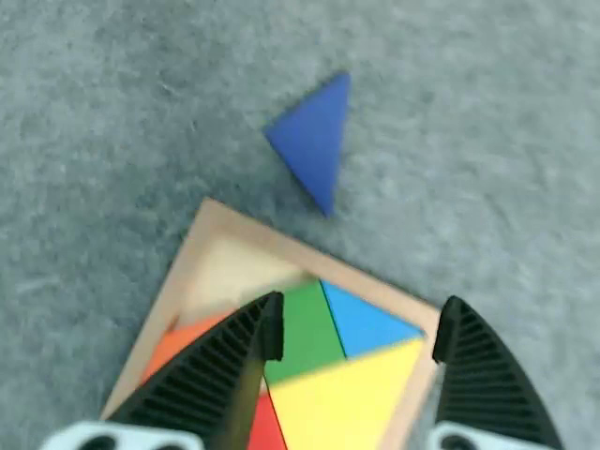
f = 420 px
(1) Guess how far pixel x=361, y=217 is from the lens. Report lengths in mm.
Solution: 192
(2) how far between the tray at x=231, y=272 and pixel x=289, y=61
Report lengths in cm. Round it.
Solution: 10
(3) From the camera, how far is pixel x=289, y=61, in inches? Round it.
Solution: 8
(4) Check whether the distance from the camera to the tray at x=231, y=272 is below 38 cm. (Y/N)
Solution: Y.
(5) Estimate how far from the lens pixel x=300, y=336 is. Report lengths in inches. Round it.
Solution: 7
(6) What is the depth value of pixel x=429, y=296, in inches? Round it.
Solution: 7
